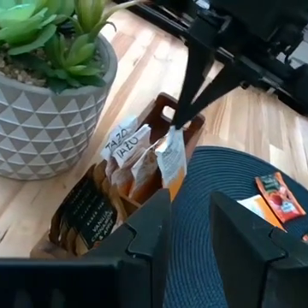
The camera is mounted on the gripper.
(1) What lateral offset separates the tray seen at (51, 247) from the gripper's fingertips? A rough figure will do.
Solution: 10 cm to the left
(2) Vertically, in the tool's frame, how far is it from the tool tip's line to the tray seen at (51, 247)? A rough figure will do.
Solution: 7 cm down
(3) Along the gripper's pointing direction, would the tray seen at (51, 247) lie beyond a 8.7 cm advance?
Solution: No
